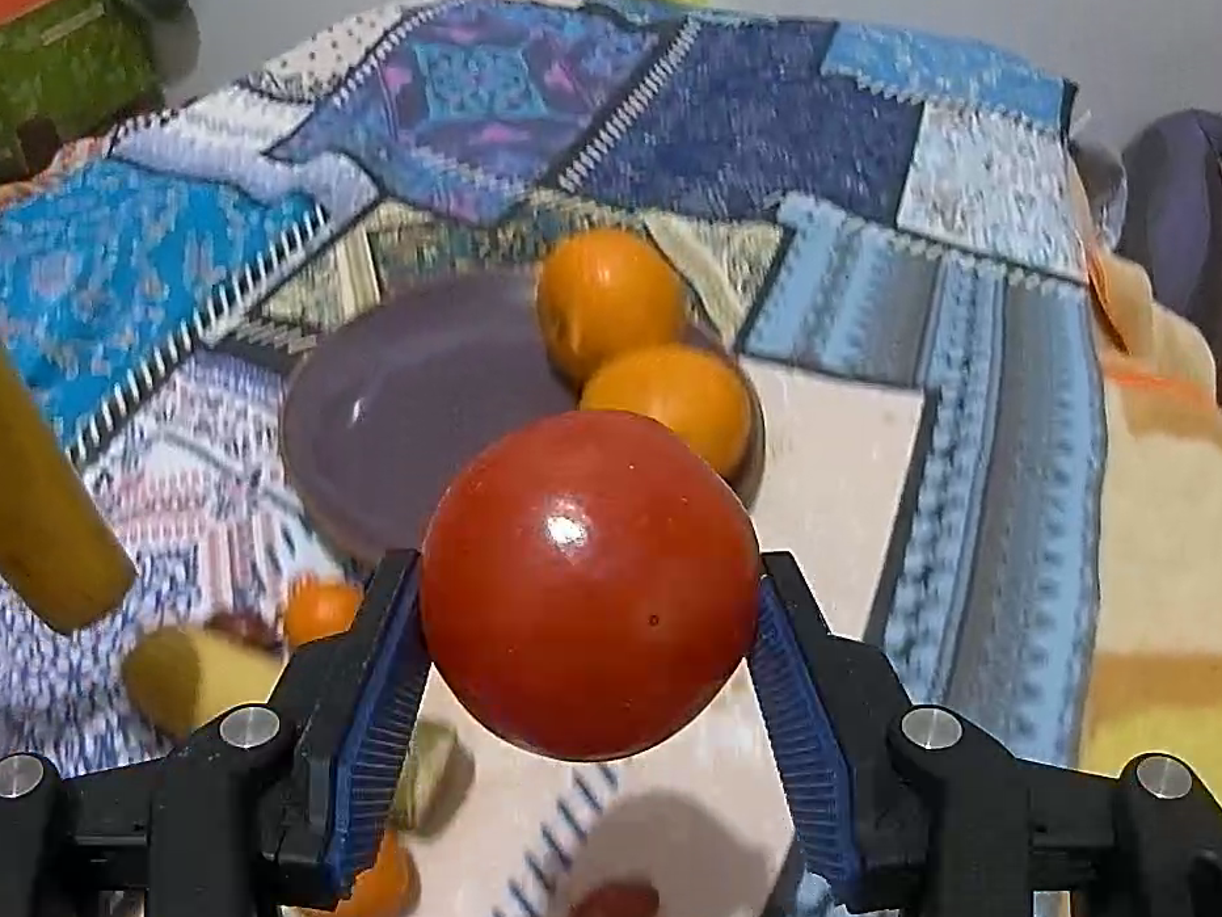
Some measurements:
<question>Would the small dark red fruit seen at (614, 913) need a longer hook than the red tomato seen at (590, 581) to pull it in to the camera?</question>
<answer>yes</answer>
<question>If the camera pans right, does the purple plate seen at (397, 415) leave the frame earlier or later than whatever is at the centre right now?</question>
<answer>earlier</answer>
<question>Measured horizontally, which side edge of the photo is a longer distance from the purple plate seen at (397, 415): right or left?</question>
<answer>right</answer>
